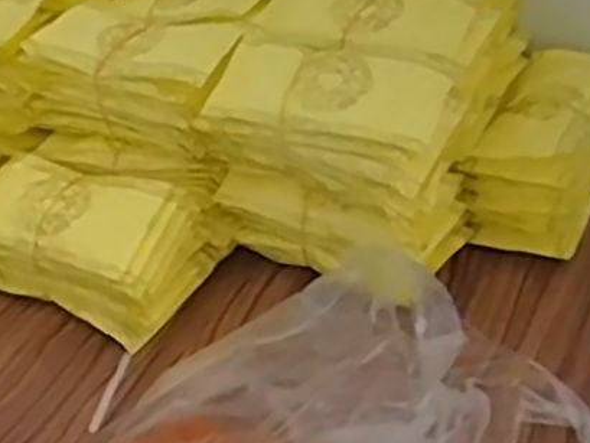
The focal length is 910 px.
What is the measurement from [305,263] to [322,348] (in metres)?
0.125

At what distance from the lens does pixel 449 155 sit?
2.218ft

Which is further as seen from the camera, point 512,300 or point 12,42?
point 12,42

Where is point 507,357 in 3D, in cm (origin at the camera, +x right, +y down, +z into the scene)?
(14.5, 9.2, 62.6)

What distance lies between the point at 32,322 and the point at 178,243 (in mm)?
133

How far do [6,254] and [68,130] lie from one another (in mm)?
128

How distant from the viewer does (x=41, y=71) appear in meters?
0.741

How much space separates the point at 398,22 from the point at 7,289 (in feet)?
1.237

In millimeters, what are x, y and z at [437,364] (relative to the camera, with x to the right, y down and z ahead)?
(94, 93, 600)

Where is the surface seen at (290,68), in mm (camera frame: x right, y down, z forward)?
(-3, -111, 651)

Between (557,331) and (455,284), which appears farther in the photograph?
(455,284)

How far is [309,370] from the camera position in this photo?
610 millimetres

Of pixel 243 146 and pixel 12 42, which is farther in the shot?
pixel 12 42

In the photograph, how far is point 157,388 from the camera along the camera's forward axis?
1.968 ft

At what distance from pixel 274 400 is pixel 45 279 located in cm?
21.7

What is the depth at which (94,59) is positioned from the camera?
715 mm

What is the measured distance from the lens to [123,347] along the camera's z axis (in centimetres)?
67.8

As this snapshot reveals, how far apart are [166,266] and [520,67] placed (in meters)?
0.354

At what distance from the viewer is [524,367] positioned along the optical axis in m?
0.618

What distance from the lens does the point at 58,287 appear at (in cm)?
69.8

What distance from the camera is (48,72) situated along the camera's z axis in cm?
73.9
